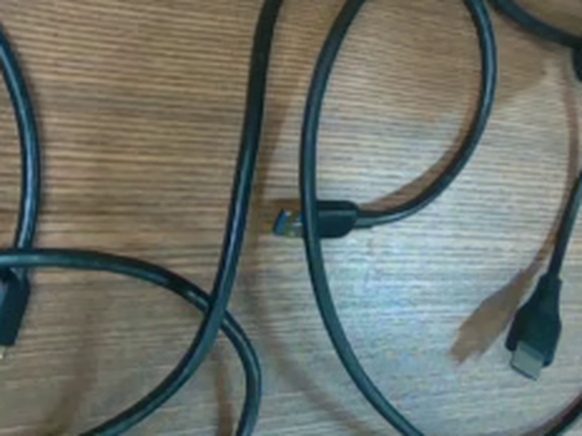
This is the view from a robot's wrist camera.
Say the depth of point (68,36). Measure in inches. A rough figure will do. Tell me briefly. Close to 10 inches.
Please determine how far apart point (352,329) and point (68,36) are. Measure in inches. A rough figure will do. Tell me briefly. 6 inches
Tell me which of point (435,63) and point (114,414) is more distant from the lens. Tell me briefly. The more distant is point (435,63).
